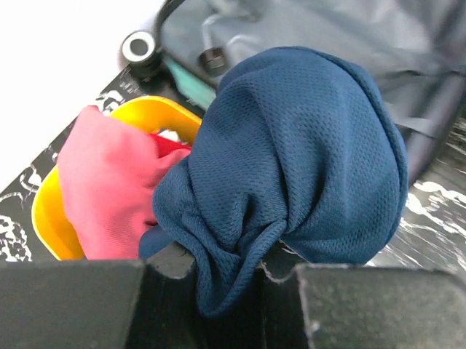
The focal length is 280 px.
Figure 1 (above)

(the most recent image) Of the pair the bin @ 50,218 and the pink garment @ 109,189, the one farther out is the bin.
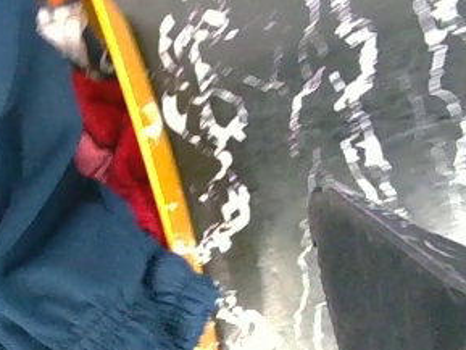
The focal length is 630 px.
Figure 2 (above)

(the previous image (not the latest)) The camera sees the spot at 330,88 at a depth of 0.096 meters.
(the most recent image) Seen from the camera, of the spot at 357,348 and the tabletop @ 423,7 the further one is the tabletop @ 423,7.
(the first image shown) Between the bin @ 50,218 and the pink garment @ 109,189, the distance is 0.115 meters.
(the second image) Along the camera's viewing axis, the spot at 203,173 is 0.422 meters out.
